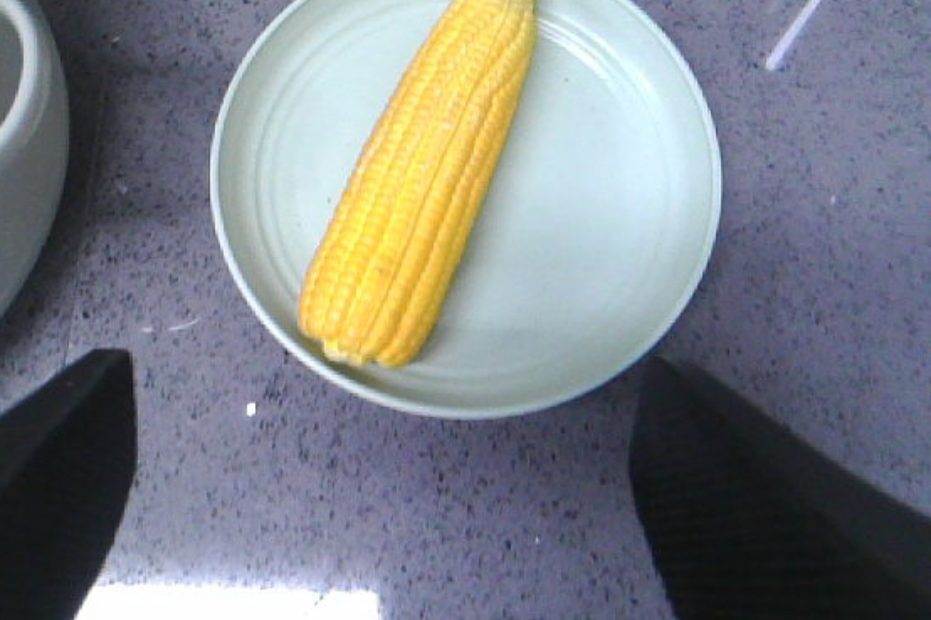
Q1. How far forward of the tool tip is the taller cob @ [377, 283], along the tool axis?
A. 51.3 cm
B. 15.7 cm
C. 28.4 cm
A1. B. 15.7 cm

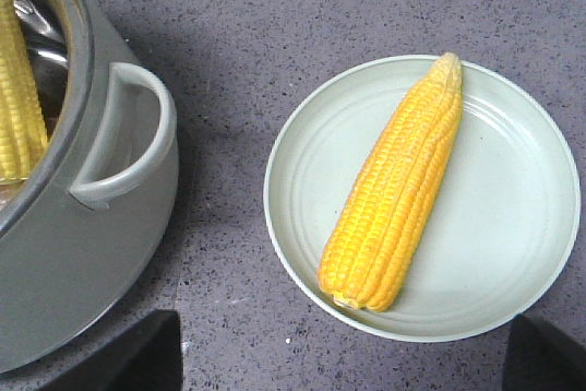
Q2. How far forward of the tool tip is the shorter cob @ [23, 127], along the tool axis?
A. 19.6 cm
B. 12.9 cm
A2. A. 19.6 cm

